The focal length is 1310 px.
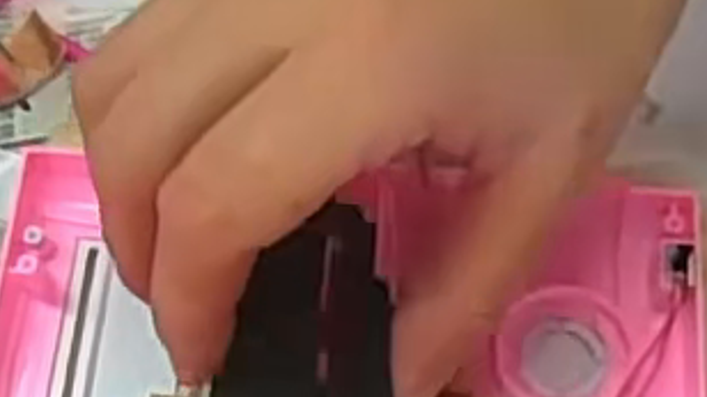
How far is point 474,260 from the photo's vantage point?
9.90 inches

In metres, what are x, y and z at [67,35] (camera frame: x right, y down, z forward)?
(-0.084, -0.048, 0.380)

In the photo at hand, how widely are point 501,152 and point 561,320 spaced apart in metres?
0.08

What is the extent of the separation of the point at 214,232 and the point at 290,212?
0.044 feet

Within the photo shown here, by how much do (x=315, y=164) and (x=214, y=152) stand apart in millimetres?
17

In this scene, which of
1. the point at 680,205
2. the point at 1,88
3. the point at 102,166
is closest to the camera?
the point at 102,166

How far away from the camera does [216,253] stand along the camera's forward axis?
0.22 m

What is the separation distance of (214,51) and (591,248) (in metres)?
0.12

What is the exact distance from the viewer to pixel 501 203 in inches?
9.76

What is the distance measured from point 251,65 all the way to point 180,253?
0.04 metres

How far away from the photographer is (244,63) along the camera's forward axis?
224 mm

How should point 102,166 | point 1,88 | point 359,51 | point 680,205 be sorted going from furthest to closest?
point 1,88
point 680,205
point 102,166
point 359,51

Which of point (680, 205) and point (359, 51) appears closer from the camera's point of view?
point (359, 51)

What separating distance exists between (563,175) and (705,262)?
80 mm

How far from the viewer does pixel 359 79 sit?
214 millimetres

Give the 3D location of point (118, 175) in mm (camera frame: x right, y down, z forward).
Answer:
(-43, -4, 239)

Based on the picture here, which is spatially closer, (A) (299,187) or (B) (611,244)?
(A) (299,187)

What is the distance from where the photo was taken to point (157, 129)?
0.23 m

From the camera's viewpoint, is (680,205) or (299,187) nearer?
(299,187)

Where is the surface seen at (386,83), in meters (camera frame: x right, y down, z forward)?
(0.005, -0.019, 0.215)

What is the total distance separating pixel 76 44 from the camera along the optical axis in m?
0.38

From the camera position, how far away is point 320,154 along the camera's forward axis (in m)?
0.22

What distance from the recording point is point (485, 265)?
0.25m
